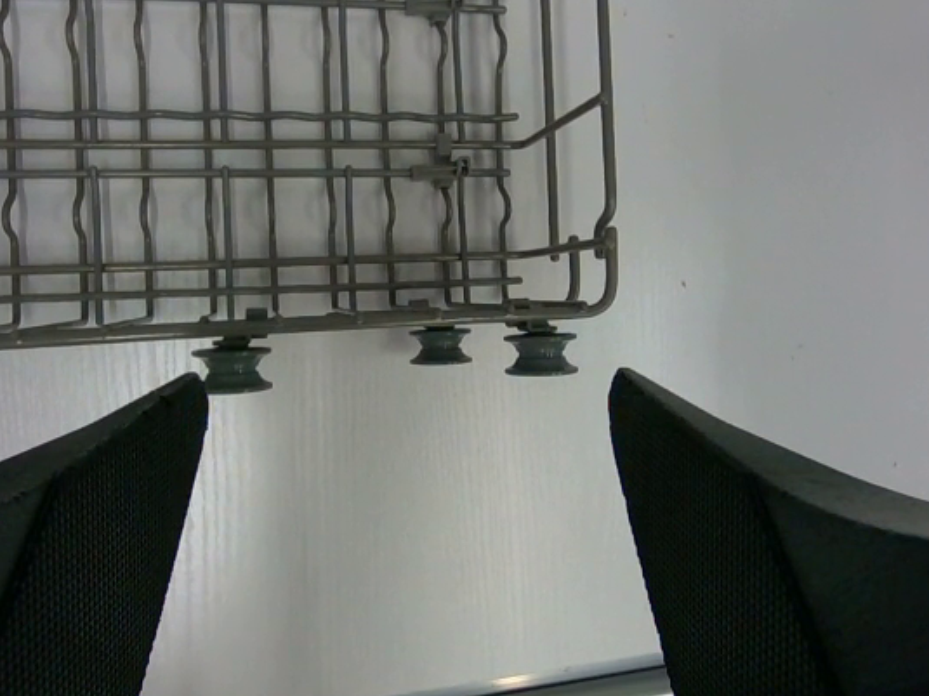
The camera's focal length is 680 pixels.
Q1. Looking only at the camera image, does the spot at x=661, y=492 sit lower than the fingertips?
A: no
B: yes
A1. B

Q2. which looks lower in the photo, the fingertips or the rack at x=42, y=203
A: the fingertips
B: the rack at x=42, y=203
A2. A

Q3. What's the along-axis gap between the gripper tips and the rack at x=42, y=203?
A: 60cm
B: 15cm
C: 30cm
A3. B

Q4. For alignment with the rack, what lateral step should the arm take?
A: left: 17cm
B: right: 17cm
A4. A

